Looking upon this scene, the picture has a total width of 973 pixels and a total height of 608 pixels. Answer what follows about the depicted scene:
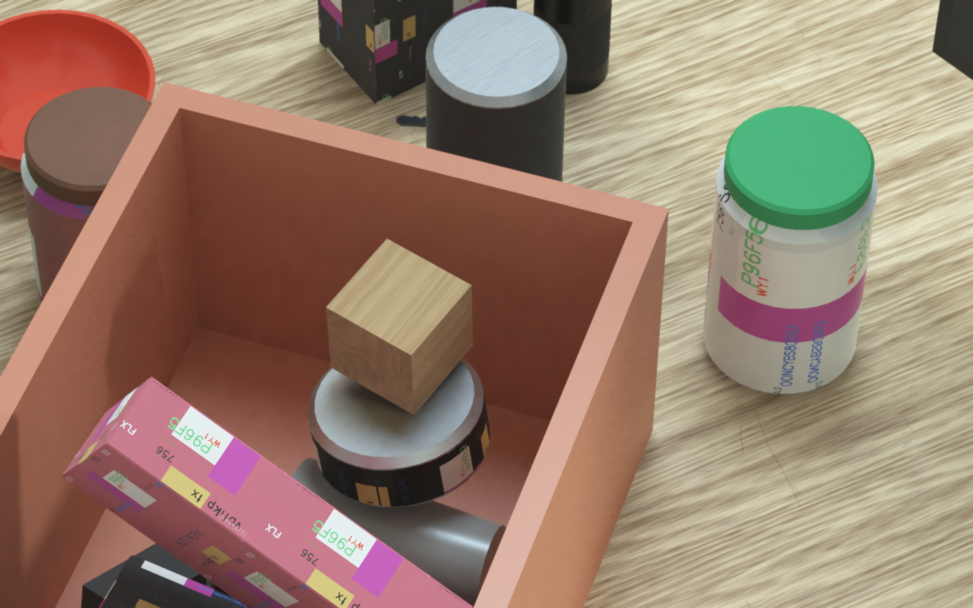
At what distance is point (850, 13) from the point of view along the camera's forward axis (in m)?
1.957

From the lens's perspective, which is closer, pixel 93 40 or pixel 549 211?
pixel 549 211

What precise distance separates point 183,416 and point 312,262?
0.947 ft

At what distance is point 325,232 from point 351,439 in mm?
140

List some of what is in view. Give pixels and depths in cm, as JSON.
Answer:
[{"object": "can", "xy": [398, 441], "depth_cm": 160.2}]

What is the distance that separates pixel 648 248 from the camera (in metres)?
1.611

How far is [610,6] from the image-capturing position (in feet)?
6.174

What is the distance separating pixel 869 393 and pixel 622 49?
0.280m

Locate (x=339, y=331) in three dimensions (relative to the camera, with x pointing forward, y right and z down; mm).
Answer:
(1599, -69, 13)

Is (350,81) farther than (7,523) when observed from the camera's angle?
Yes

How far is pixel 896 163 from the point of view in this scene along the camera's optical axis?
1.881 metres

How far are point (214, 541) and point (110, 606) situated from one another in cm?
8.4

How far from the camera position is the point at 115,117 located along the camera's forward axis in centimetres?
173.6

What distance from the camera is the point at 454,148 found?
179.3 cm

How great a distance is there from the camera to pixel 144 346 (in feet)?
5.616

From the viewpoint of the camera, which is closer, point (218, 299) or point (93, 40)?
point (218, 299)

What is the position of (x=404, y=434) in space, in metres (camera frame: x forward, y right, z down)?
(1.605, -0.039, 0.062)

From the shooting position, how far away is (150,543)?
5.588ft
